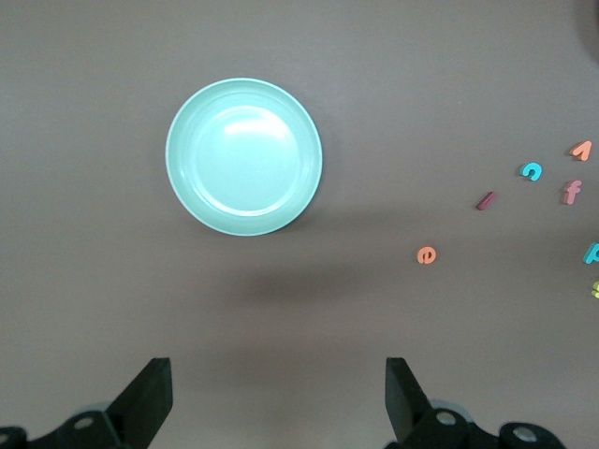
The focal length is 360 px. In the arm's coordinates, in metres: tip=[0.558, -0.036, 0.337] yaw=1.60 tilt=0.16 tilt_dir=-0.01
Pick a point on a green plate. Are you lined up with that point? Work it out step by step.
Green plate: at (244, 152)
Spot straight below the gripper: (295, 216)
Gap right in the picture ≈ -0.066 m
Gap up in the picture ≈ 0.083 m
Picture right, in the arm's axes = (cos(yaw), sin(yaw)) = (cos(1.60), sin(1.60)) = (-0.029, 1.000)
Picture up, in the arm's axes = (-sin(yaw), cos(yaw)) = (-1.000, -0.029)
Move = gap right × picture right + gap up × picture up = -0.066 × (-0.029, 1.000) + 0.083 × (-1.000, -0.029) = (-0.081, -0.068) m
New position = tip + move = (0.558, -0.036) + (-0.081, -0.068) = (0.477, -0.104) m
Length of the move = √((-0.081)² + (-0.068)²) = 0.106 m
Lined up (within 0.02 m)? 0.106 ≥ 0.02, so no
